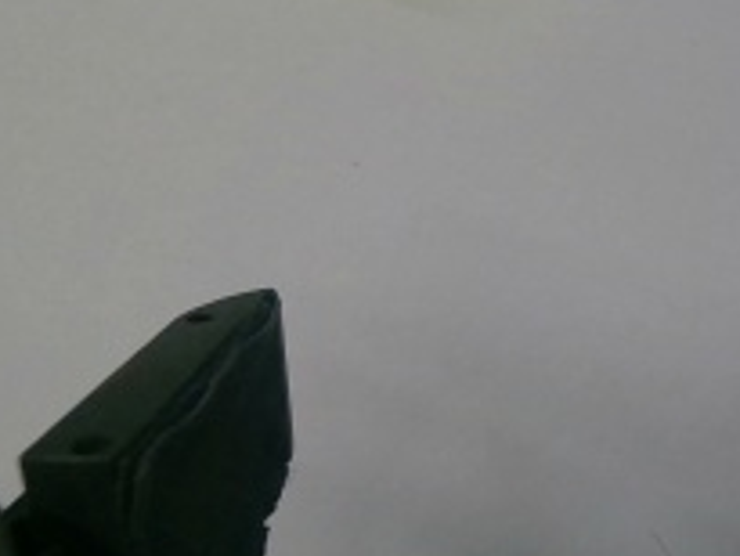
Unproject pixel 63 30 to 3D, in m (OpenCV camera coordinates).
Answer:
(-0.085, -0.071, 0.244)

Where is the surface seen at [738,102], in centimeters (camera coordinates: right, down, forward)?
(8.4, -4.0, 16.8)

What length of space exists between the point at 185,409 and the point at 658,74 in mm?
149

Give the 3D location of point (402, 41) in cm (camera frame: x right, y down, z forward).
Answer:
(0.9, -6.2, 20.8)

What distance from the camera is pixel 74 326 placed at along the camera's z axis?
6.67 inches

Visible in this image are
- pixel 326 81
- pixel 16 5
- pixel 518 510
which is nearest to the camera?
pixel 518 510

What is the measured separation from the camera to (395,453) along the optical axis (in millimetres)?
135

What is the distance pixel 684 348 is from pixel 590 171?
0.049 m

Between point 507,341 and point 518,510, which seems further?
point 507,341

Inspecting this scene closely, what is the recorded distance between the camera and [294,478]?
0.447 feet

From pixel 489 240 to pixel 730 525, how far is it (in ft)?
0.237

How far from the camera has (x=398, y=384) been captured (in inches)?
5.63

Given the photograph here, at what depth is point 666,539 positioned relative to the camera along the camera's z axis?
0.373ft

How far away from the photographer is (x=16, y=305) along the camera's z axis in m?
0.177

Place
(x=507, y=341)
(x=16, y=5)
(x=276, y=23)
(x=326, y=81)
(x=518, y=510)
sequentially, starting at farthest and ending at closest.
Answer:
(x=16, y=5), (x=276, y=23), (x=326, y=81), (x=507, y=341), (x=518, y=510)

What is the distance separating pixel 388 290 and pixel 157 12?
131 mm

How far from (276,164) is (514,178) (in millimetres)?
56

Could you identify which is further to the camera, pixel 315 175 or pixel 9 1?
pixel 9 1

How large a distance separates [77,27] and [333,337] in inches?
5.65

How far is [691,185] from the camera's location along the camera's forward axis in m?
0.156

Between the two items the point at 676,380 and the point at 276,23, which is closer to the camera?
the point at 676,380

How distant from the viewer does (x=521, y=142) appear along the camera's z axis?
17.5 centimetres

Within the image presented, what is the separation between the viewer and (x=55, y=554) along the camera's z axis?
6.7cm
